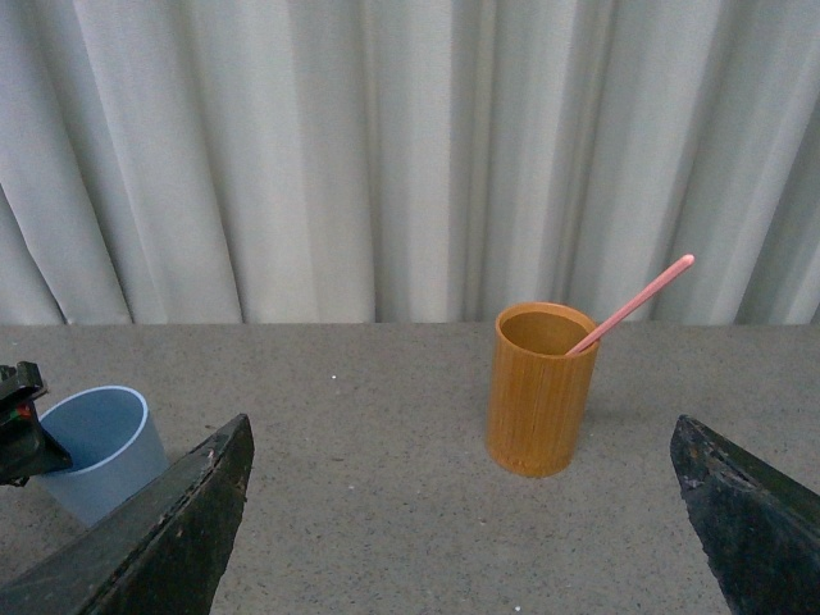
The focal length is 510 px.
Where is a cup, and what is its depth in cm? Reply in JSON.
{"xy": [540, 387], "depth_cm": 38.6}
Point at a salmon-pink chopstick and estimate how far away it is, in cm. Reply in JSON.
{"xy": [684, 262], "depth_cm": 32.6}
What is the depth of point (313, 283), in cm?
61.7
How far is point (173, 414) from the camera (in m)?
0.508
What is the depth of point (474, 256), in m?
0.644
